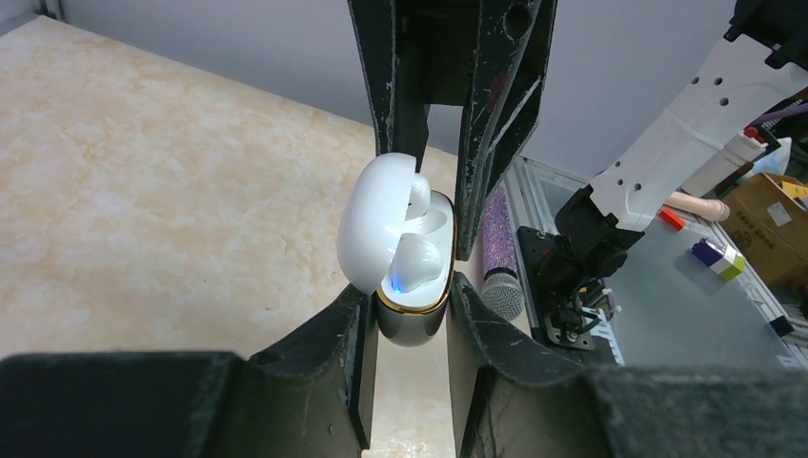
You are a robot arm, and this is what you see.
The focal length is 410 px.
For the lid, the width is 1.8 centimetres.
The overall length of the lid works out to 4.1 centimetres.
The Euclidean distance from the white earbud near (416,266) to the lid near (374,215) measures 1.9 centimetres.
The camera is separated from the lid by 11.1 centimetres.
